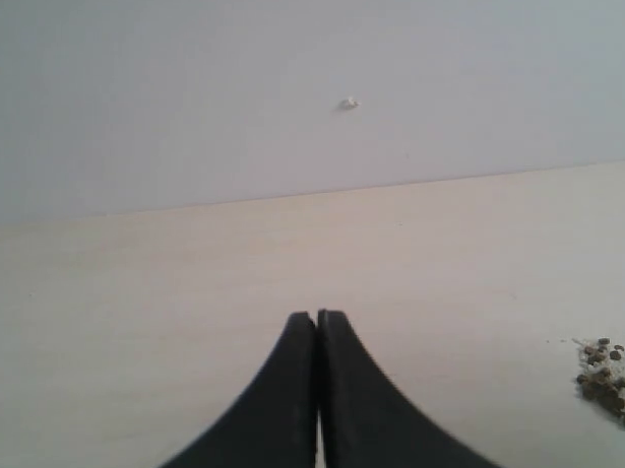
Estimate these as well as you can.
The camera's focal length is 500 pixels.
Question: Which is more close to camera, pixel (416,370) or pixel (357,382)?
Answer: pixel (357,382)

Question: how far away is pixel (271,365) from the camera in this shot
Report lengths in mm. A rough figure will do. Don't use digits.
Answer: ninety-one millimetres

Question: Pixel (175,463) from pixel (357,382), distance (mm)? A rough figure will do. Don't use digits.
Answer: thirty-two millimetres

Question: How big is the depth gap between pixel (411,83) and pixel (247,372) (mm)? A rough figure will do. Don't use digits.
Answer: two hundred thirty-nine millimetres

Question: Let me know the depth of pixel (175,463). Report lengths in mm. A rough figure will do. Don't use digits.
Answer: sixty-four millimetres

